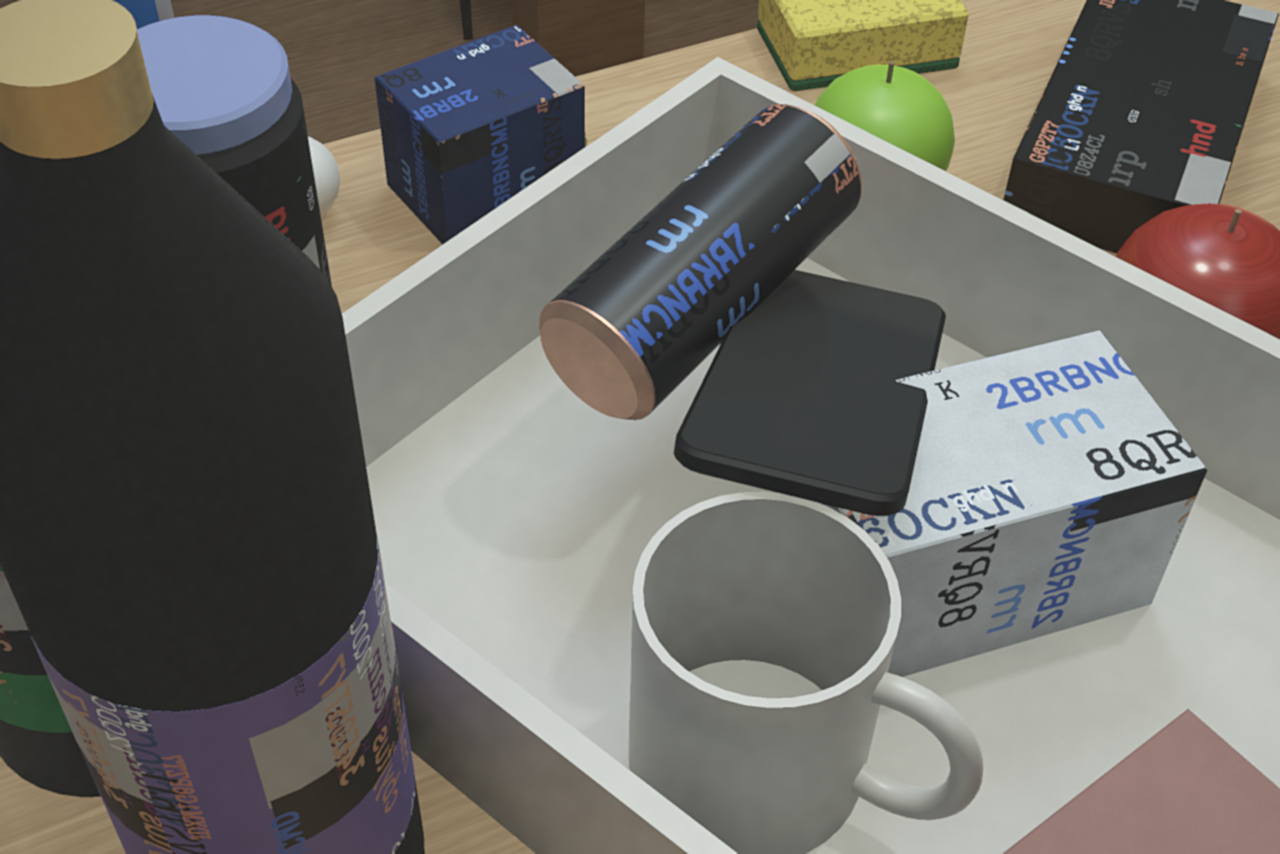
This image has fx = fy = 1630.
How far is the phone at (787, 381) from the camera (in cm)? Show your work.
Real size ≈ 7.5 cm
Edges: (711, 364), (925, 413)
Apparent size = √((925 - 711)² + (413 - 364)²) = 220 px
Depth = focal length · real size / apparent size = 1630 · 7.5 / 220 = 55.6 cm
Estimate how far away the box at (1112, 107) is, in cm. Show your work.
Real size ≈ 9.0 cm
Edges: (1046, 86), (1237, 146)
Apparent size = √((1237 - 1046)² + (146 - 86)²) = 200 px
Depth = focal length · real size / apparent size = 1630 · 9.0 / 200 = 73.3 cm
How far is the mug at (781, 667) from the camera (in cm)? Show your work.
Real size ≈ 11.8 cm
Edges: (737, 493), (826, 840)
Apparent size = √((826 - 737)² + (840 - 493)²) = 358 px
Depth = focal length · real size / apparent size = 1630 · 11.8 / 358 = 53.7 cm
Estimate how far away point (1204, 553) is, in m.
0.62
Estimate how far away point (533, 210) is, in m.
0.64
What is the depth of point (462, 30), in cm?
245.9
